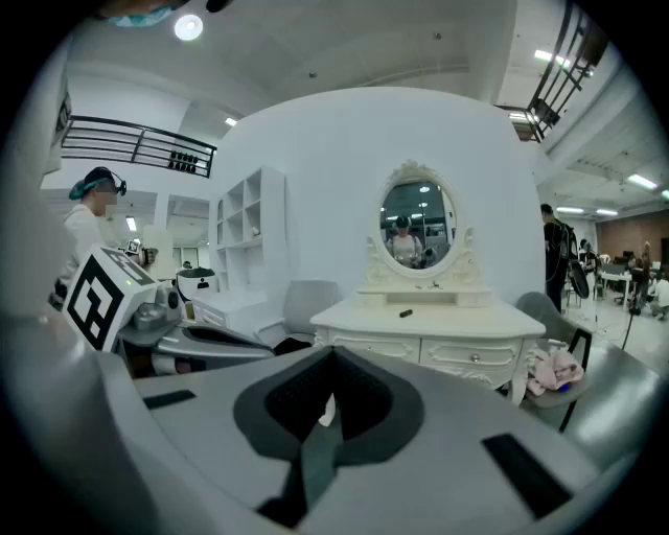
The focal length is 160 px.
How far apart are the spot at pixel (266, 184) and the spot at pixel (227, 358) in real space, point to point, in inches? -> approx. 56.0 in
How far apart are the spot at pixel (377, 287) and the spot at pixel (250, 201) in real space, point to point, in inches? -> approx. 53.6 in
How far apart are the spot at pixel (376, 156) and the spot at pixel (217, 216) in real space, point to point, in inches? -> approx. 75.4 in
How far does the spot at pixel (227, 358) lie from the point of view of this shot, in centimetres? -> approx. 10.2 cm
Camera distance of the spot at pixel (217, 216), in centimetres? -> approx. 166.3 cm
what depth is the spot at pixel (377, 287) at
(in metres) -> approx. 0.905 m
